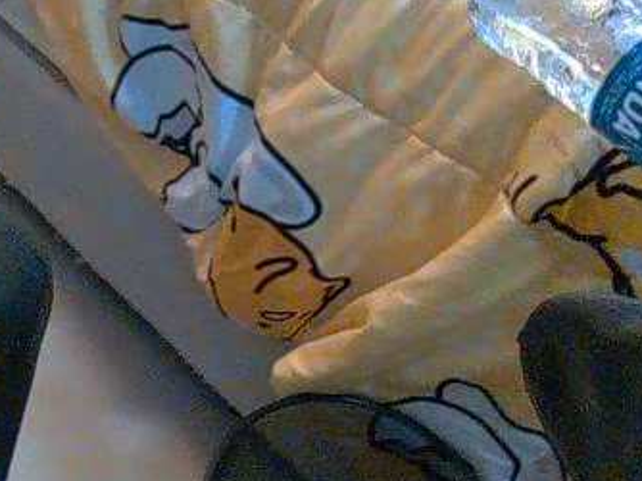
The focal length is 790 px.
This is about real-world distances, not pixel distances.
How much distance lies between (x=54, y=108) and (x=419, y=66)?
1.537 feet

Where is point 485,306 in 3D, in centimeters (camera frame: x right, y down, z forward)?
(11.0, 4.6, 55.5)

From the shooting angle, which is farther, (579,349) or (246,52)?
(246,52)

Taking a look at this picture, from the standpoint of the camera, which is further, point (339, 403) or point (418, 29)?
point (339, 403)

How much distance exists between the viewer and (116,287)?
90.4 cm

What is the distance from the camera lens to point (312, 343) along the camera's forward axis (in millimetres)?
623

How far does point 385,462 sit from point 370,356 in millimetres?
149

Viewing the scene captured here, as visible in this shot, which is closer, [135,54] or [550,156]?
[550,156]

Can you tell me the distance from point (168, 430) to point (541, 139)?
1.775 feet

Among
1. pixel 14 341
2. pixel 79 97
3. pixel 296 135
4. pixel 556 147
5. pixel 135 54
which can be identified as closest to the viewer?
pixel 14 341

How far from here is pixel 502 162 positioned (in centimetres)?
52.5

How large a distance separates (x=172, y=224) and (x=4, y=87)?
305 mm

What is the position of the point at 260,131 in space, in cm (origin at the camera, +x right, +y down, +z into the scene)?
(-4.7, -8.3, 60.5)

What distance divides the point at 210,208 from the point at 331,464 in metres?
0.264

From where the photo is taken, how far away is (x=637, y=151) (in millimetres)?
367

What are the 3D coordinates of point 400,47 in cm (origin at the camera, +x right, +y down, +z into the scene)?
(5.2, -13.0, 54.2)

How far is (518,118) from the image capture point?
1.686 feet

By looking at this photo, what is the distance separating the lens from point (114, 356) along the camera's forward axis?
2.977 ft

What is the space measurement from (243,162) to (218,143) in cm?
3.6

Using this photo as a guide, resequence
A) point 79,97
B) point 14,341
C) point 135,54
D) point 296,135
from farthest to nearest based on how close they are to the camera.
point 79,97
point 135,54
point 296,135
point 14,341

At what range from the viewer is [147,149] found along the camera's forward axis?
717 mm

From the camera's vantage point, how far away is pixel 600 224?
511 mm

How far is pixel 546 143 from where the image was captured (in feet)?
1.657
